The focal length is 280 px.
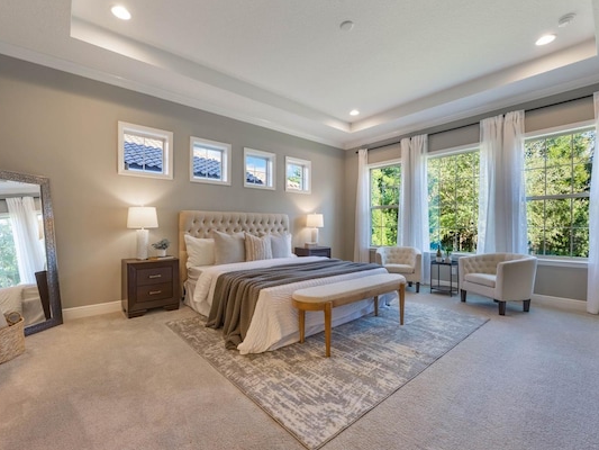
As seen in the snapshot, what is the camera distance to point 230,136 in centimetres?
473

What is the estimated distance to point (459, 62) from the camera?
147 inches

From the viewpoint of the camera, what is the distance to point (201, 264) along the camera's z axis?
3.94m

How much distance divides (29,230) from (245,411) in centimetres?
301

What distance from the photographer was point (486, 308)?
3937mm

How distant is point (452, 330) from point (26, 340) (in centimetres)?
441

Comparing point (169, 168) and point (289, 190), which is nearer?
point (169, 168)

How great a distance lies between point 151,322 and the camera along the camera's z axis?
10.5 ft

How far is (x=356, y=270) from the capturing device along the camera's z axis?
3595 mm

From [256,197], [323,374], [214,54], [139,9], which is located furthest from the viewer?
[256,197]

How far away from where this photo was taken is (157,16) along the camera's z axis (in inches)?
109

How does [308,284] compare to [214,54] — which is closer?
[308,284]

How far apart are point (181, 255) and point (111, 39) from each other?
272 cm

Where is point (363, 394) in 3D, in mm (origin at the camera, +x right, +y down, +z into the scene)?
(432, 1164, 1910)

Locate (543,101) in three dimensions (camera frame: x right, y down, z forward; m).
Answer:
(3.50, -1.77, 4.19)

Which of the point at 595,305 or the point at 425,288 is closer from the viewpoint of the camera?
the point at 595,305

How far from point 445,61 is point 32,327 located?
5.70 meters

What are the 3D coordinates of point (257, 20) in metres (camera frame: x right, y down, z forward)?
(-0.44, -2.09, 2.87)

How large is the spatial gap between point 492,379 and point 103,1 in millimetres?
4670

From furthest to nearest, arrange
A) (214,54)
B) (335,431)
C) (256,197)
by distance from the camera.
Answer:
(256,197)
(214,54)
(335,431)

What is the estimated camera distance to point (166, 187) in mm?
4054

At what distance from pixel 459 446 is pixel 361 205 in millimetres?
5091

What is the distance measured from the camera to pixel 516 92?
13.8 feet
